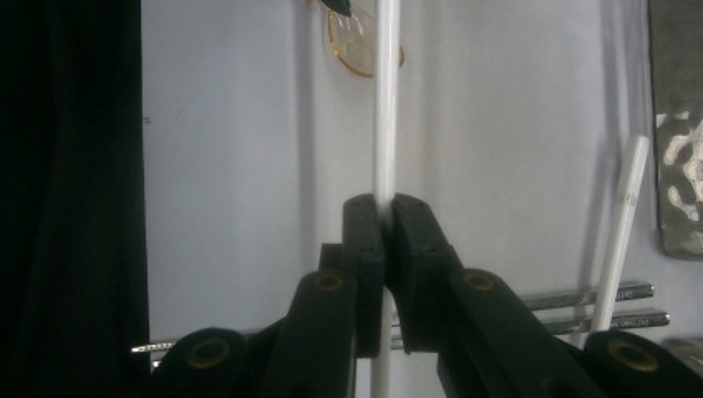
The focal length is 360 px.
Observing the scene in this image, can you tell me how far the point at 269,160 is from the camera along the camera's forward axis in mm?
159

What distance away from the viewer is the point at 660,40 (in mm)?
177

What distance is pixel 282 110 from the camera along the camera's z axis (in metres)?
0.16

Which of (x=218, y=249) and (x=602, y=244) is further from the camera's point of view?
(x=602, y=244)

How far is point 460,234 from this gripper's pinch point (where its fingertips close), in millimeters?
72

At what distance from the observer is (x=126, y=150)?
0.15 m

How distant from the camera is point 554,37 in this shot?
180 mm

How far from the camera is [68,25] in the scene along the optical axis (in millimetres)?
152

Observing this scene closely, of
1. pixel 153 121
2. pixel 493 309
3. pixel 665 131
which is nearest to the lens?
pixel 493 309

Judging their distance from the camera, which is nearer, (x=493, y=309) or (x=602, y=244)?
(x=493, y=309)

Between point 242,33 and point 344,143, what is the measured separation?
0.216 feet

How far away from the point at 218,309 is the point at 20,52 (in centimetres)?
14.6

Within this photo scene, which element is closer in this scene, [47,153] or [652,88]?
[47,153]

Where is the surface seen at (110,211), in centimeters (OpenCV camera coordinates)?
(-10.1, 0.5, 15.1)

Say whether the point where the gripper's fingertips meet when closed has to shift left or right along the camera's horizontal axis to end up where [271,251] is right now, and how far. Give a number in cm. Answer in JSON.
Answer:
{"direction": "left", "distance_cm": 4.4}

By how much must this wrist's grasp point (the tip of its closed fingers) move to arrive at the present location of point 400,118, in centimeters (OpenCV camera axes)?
(1.4, -4.4, 5.5)

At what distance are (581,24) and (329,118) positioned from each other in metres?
0.14

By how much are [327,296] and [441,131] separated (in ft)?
0.41

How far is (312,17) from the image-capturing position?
6.44 inches

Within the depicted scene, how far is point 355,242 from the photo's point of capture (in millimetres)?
80

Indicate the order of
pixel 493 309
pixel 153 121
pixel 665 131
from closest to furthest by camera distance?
pixel 493 309
pixel 153 121
pixel 665 131

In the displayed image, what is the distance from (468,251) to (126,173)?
155 millimetres

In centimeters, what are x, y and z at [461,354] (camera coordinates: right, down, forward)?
(1.9, 2.7, 6.3)

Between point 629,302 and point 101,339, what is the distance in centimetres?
24.5

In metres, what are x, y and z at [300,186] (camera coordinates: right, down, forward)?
(-0.022, -0.006, 0.161)

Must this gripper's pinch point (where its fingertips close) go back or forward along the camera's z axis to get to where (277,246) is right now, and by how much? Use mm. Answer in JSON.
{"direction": "forward", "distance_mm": 46}

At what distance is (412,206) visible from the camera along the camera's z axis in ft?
0.30
